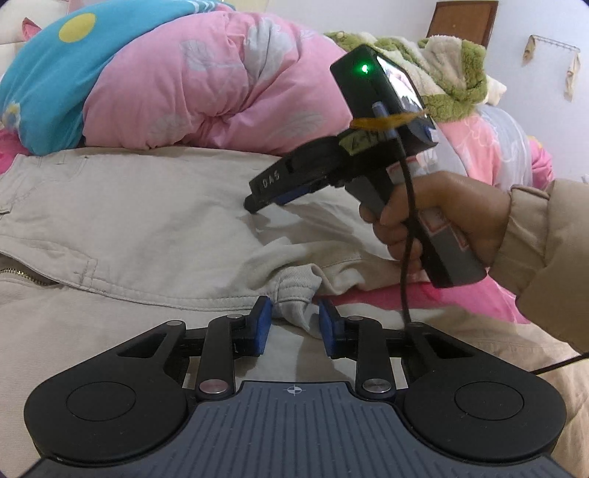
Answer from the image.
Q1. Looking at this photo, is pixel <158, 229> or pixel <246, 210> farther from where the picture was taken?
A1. Farther: pixel <246, 210>

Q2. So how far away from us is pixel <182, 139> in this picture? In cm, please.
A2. Looks like 32.0 centimeters.

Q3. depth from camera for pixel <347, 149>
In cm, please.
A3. I'd say 14.6 centimeters.

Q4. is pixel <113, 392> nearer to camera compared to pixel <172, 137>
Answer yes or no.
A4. Yes

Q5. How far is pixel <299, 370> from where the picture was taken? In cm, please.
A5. Its depth is about 12.4 centimeters.

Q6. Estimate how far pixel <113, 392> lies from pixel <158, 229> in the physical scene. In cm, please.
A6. Close to 14.6 centimeters.

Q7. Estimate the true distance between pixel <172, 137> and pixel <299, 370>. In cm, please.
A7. Around 30.2 centimeters, point to point.

